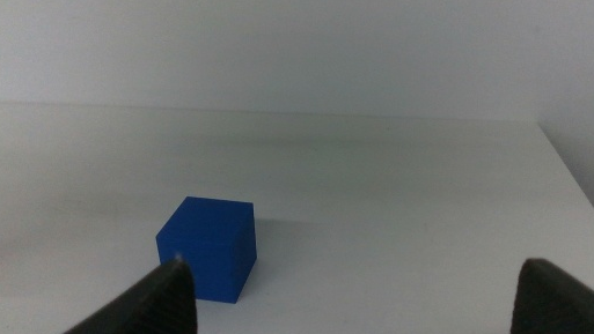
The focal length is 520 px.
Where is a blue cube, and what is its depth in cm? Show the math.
Position in the image: (207, 232)
Edge pixels: (201, 298), (211, 199)
Apparent size = sqrt((211 - 201)^2 + (298 - 199)^2) = 100 px
True size: about 6.9 cm
Distance from the camera = focal length * true size / apparent size = 520 * 6.9 / 100 = 35.9 cm
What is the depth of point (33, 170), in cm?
51.6
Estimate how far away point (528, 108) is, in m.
0.622
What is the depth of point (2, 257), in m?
0.396
